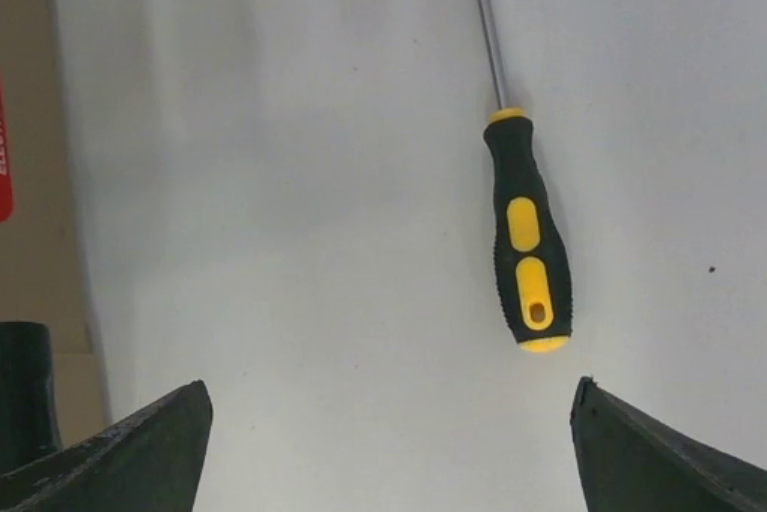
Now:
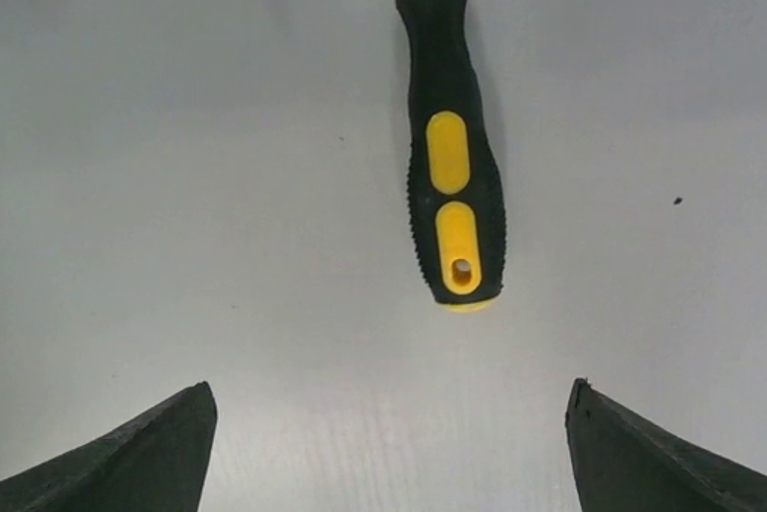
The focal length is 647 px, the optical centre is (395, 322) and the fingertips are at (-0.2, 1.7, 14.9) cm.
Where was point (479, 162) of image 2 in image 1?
[546, 230]
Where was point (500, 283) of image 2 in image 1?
[570, 324]
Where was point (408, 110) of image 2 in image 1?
[493, 203]
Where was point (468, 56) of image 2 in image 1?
[536, 165]
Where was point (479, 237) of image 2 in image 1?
[549, 284]
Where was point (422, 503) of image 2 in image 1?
out of view
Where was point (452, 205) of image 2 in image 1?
[527, 260]
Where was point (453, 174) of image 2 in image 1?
[527, 238]
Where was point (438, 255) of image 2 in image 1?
[518, 299]
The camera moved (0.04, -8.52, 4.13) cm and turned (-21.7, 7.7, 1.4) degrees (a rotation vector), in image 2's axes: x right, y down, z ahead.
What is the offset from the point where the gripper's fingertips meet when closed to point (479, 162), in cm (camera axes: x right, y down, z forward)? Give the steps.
Same point in image 1: (546, 230)
Lens distortion: small
Without the rotation = (546, 230) rotated by (21.7, -7.7, -1.4) degrees = (464, -46)
Disparity in y = -46 − 162 = -208 px
Pixels from centre = -46 − 322 = -368 px
Depth = (focal length × move down − pixels from centre × move ahead) ÷ disparity = (647 × (-8.52) − (-368) × 4.13) ÷ (-208) = (-5512.44 − (-1519.84)) ÷ (-208) = -3992.6 ÷ (-208) = 19.2 cm
Right of the camera = (x − centre x) × depth ÷ focal length = (479 − 395) × 19.2 ÷ 647 = 2.5 cm
Down from the camera = (y − centre y) × depth ÷ focal length = (162 − 322) × 19.2 ÷ 647 = -4.7 cm
From the fingertips = (right, down, depth) − fingertips = (2.5, -4.7, 19.2) − (-0.2, 1.7, 14.9) = (2.7, -6.4, 4.3) cm
Between the fingers? no
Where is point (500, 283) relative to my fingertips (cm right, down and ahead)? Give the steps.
Same point in image 1: (570, 324)
Lens distortion: small
Without the rotation = (570, 324) rotated by (21.7, -7.7, -1.4) degrees = (485, 67)
Disparity in y = 67 − 283 = -216 px
Pixels from centre = 67 − 322 = -255 px
Depth = (focal length × move down − pixels from centre × move ahead) ÷ disparity = (647 × (-8.52) − (-255) × 4.13) ÷ (-216) = (-5512.44 − (-1053.15)) ÷ (-216) = -4459.29 ÷ (-216) = 20.6 cm
Right of the camera = (x − centre x) × depth ÷ focal length = (500 − 395) × 20.6 ÷ 647 = 3.3 cm
Down from the camera = (y − centre y) × depth ÷ focal length = (283 − 322) × 20.6 ÷ 647 = -1.2 cm
From the fingertips = (right, down, depth) − fingertips = (3.3, -1.2, 20.6) − (-0.2, 1.7, 14.9) = (3.5, -2.9, 5.7) cm
Between the fingers? no
